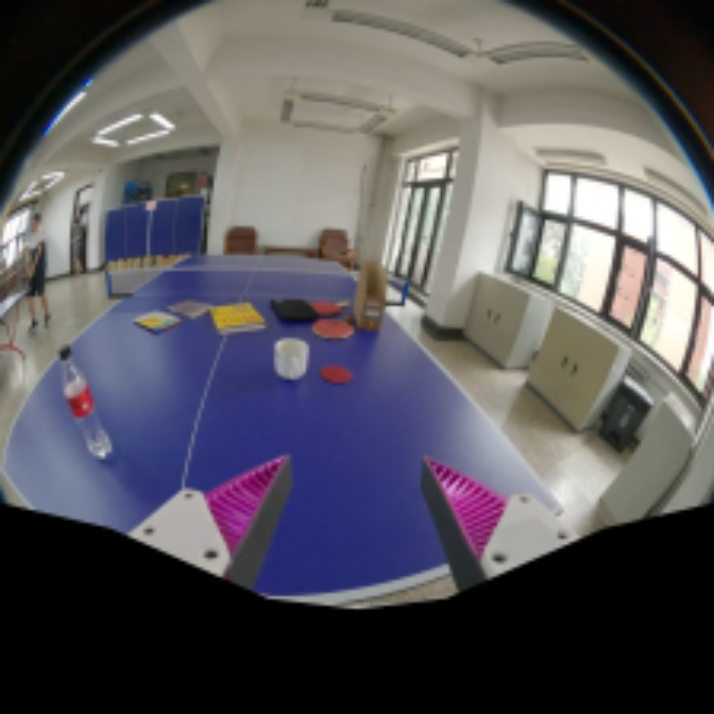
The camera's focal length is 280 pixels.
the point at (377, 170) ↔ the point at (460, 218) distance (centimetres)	414
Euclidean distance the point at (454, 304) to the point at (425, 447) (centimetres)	309
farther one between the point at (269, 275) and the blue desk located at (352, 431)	point at (269, 275)
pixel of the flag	No flag in this image.
